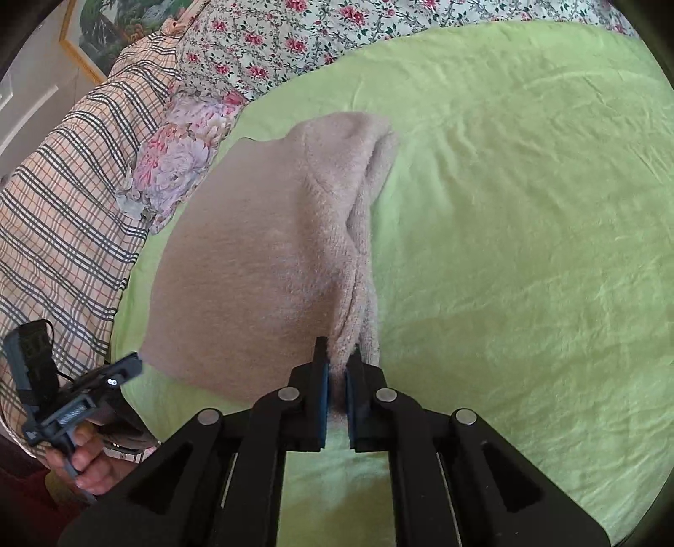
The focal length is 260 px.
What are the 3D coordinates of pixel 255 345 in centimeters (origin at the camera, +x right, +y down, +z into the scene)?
(-4.3, 3.4, 13.7)

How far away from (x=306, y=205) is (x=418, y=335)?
0.323 feet

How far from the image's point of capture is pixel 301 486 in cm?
12.4

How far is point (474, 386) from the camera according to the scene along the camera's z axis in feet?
0.34

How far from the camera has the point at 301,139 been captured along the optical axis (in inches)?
8.06

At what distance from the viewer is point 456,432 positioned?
0.06 metres

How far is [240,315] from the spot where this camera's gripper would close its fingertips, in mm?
60

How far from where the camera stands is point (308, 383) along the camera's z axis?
0.09 metres

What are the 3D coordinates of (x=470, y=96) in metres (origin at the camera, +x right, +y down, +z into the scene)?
(0.161, -0.221, 0.221)

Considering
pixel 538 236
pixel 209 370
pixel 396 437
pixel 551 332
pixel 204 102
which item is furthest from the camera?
pixel 204 102

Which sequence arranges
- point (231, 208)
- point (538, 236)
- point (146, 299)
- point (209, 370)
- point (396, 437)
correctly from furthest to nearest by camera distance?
point (146, 299) → point (231, 208) → point (209, 370) → point (538, 236) → point (396, 437)

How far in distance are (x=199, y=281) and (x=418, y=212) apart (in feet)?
0.53

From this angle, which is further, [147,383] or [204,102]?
[204,102]

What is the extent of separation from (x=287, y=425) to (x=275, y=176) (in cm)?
16.8

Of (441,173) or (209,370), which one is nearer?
(209,370)

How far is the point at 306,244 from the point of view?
13.9cm

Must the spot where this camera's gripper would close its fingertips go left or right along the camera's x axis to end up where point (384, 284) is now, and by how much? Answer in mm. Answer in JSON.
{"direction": "right", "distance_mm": 31}

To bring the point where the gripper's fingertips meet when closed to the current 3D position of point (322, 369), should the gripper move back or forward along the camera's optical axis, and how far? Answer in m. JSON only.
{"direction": "back", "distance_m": 0.037}

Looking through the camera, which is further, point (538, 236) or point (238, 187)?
point (238, 187)

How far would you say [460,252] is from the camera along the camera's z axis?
0.15m

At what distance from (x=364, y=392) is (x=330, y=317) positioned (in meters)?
0.05

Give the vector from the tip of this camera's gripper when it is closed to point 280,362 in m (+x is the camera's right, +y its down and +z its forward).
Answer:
(-0.029, 0.005, 0.001)

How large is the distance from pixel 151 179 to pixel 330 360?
678 mm

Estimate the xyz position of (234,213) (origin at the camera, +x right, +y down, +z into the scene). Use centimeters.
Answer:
(-7.2, -5.0, 17.4)

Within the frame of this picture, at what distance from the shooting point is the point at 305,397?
7.9 cm

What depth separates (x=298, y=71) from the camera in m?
0.44
